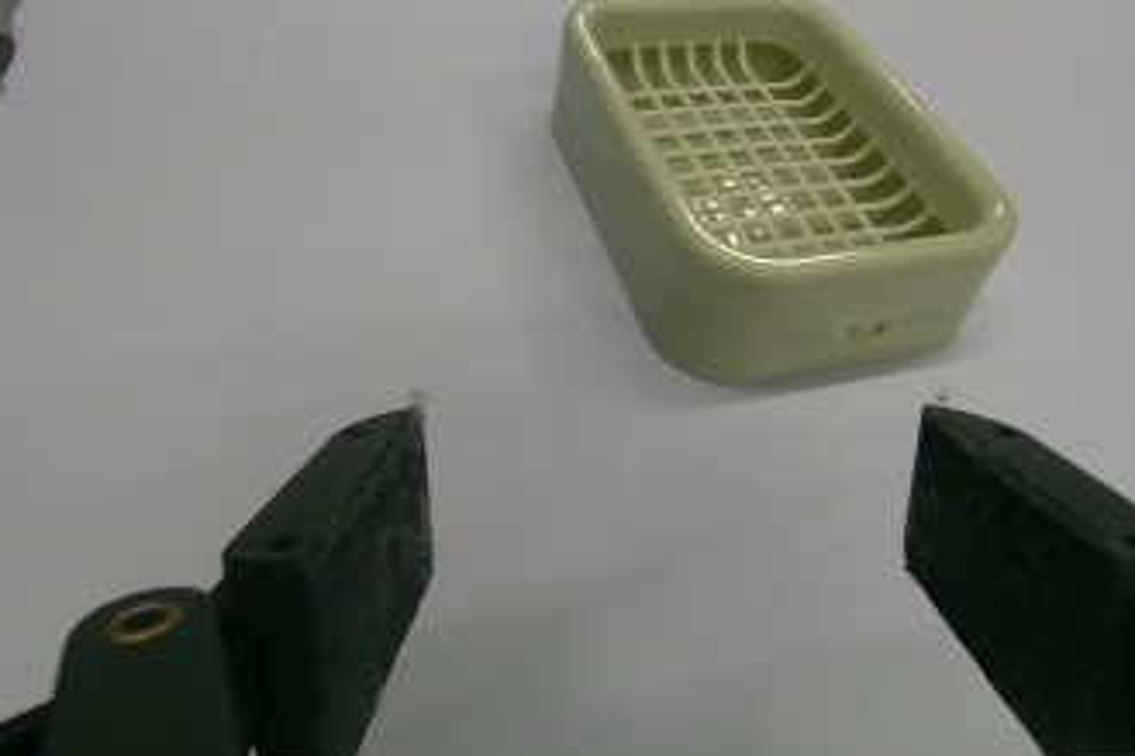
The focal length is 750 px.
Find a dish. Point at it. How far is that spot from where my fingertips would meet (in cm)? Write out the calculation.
Where the fingertips would meet: pixel (657, 464), depth ≈ 11.4 cm
Dish: pixel (777, 191), depth ≈ 19.2 cm
Ahead = object depth − fingertip depth = 19.2 − 11.4 = 7.8 cm
Right of the fingertips ≈ 3.8 cm
Down from the fingertips ≈ -6.5 cm
Straight-line distance = √(ahead² + right² + down²) = √(7.8² + 3.8² + (-6.5)²) = 10.8 cm
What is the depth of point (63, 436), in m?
0.149
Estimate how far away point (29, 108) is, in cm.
21.2
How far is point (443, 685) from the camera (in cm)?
12.7
